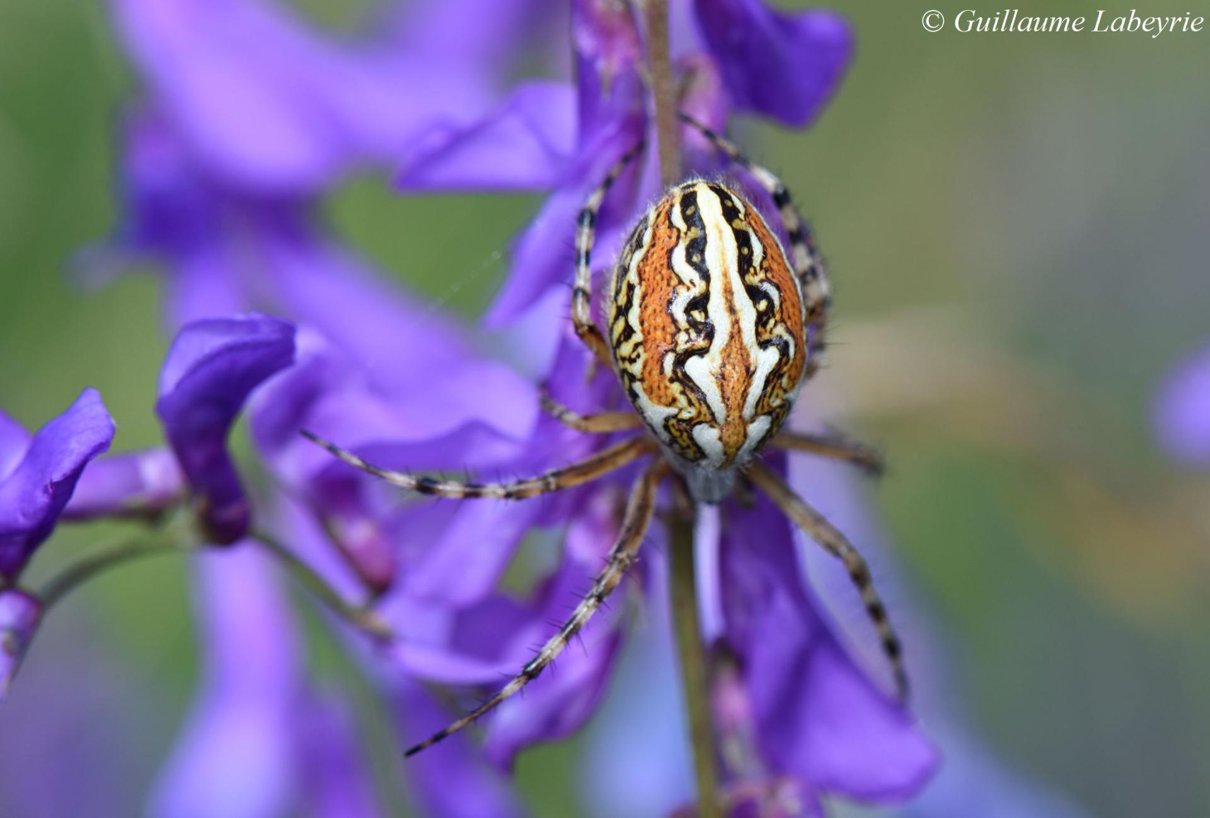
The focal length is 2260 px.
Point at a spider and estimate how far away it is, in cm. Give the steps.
Position in the image: (690, 380)
Endpoints: (414, 753), (767, 172)
Span in pixels = √((767 − 414)² + (753 − 172)²) = 680 px
Actual span ≈ 2.6 cm
Distance = focal length × actual span ÷ span in pixels = 2260 × 2.6 ÷ 680 = 8.6 cm
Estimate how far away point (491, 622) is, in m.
0.091
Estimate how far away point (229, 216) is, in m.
0.120
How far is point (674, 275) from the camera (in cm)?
8.5
